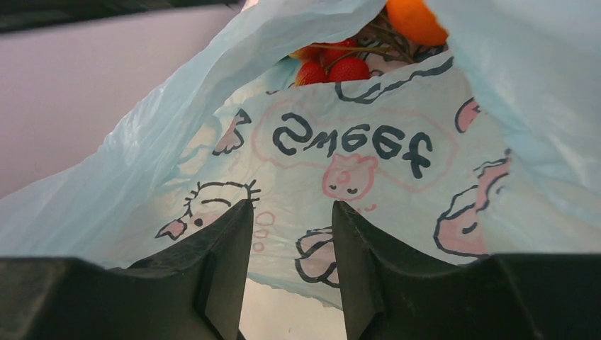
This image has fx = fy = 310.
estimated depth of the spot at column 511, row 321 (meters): 0.03
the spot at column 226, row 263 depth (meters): 0.09
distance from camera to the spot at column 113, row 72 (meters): 0.50
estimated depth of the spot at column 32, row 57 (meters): 0.44
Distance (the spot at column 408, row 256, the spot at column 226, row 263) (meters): 0.05
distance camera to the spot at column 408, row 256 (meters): 0.08
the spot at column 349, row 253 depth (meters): 0.11
